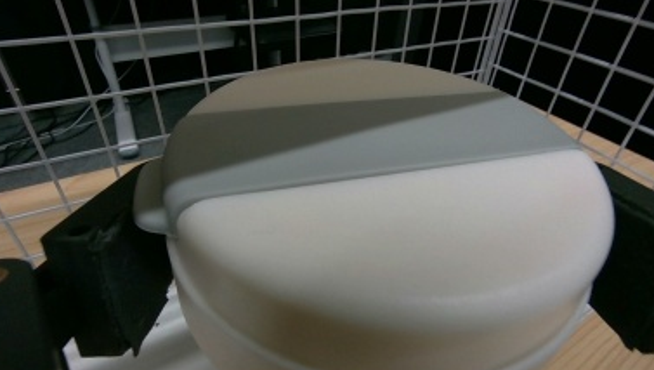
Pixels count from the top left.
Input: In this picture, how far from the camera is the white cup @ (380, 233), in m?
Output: 0.056 metres
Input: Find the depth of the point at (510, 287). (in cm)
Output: 5.1 centimetres
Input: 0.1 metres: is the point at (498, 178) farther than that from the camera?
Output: Nope
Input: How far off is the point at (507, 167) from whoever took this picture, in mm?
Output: 67 millimetres
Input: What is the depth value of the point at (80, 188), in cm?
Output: 29.2 centimetres
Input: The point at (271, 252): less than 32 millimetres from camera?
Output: Nope
